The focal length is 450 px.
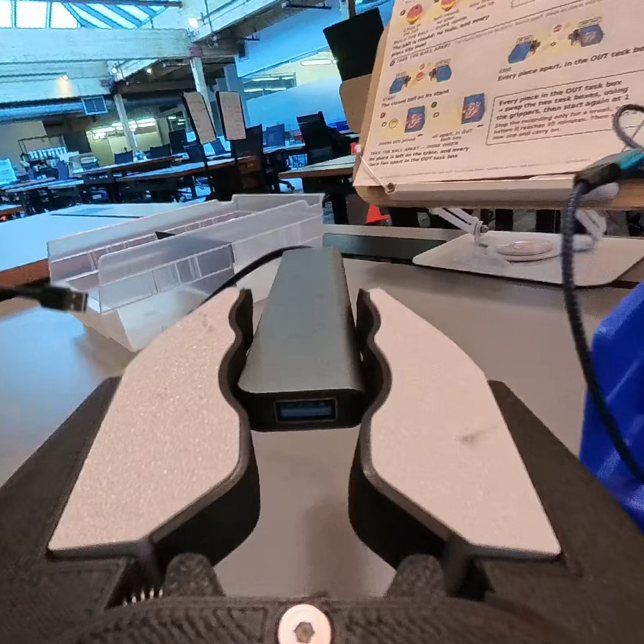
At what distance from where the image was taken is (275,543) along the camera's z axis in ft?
0.695

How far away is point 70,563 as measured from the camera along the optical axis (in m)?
0.059

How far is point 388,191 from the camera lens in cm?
48.7

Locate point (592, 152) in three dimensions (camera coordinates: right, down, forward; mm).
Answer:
(218, -138, 373)

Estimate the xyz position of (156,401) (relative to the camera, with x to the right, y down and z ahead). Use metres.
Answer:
(-0.032, 0.015, 0.085)

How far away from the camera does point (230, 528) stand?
0.072 metres

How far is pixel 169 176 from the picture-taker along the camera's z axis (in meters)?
3.394

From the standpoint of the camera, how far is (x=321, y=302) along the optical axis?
13.8 centimetres

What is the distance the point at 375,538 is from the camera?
2.97 inches

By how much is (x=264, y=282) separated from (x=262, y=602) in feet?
1.538

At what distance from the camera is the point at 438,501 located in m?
0.069

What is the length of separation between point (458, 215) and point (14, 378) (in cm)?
52.5

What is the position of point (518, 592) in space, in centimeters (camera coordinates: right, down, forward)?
(2.5, 3.5, 5.9)

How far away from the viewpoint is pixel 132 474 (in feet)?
0.234
